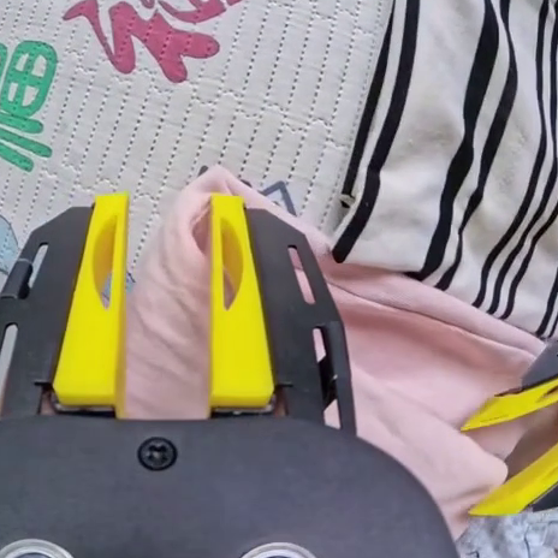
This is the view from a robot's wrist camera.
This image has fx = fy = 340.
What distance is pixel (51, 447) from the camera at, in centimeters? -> Somewhere near 4.6 centimeters.
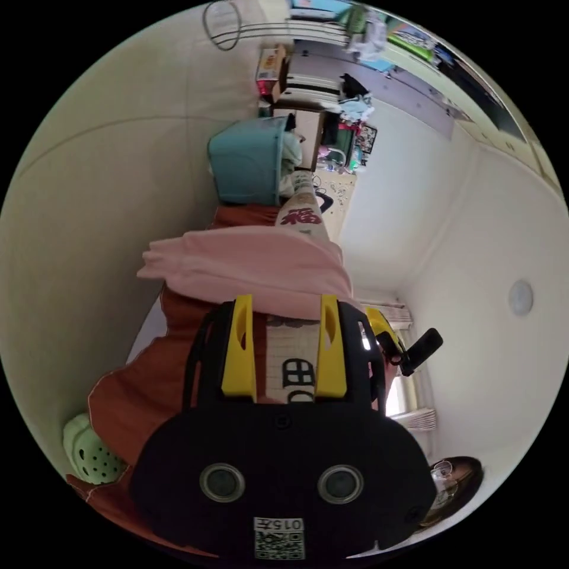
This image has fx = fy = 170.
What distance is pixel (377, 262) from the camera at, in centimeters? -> Somewhere near 346.5 centimeters.
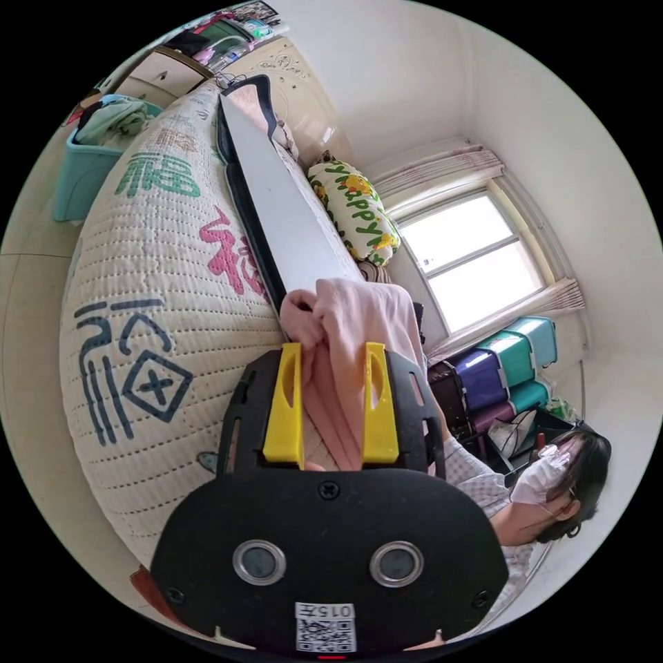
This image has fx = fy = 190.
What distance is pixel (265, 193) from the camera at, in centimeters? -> Somewhere near 34.6 centimeters.
